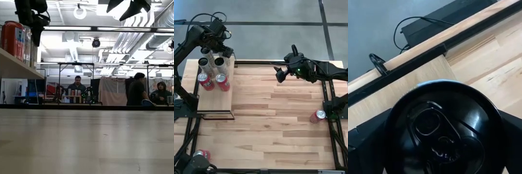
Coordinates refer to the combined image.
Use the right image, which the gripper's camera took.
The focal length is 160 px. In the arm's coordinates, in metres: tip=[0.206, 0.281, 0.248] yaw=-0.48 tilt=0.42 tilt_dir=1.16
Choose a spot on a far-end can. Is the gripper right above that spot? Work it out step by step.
Far-end can: pixel (443, 126)
Where the gripper would land: (443, 115)
Error right in the image: about -0.001 m
Error up in the image: about -0.004 m
Image right, in the arm's axes = (cos(yaw), sin(yaw)) = (cos(-0.48), sin(-0.48)) = (0.887, -0.462)
Image up, in the arm's axes = (-sin(yaw), cos(yaw)) = (0.462, 0.887)
Move = error right * image right + error up * image up = -0.001 * (0.887, -0.462) + (-0.004) * (0.462, 0.887) = (-0.003, -0.003) m
New position = tip + move = (0.206, 0.281) + (-0.003, -0.003) = (0.203, 0.278) m
Distance to move = sqrt((-0.003)^2 + (-0.003)^2) = 0.004 m
Lined up (within 0.02 m)? 0.004 < 0.02, so yes
